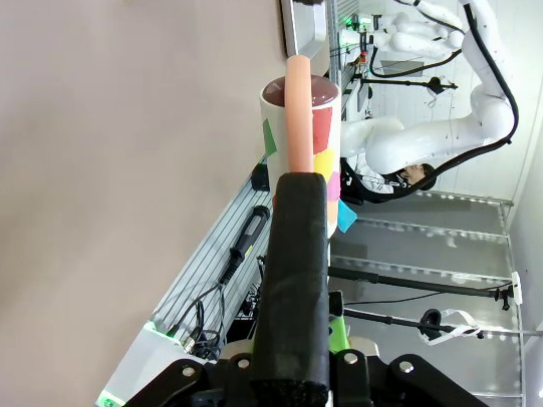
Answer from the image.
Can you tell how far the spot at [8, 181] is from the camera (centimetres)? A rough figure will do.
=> Roughly 22 cm.
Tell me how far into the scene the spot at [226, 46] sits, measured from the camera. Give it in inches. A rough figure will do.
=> Roughly 19 in.
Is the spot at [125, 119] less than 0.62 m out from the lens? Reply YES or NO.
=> YES.
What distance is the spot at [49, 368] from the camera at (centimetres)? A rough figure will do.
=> Roughly 26 cm.
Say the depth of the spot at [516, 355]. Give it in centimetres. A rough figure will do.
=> Roughly 262 cm.
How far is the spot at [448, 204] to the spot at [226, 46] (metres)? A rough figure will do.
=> Roughly 4.28 m.
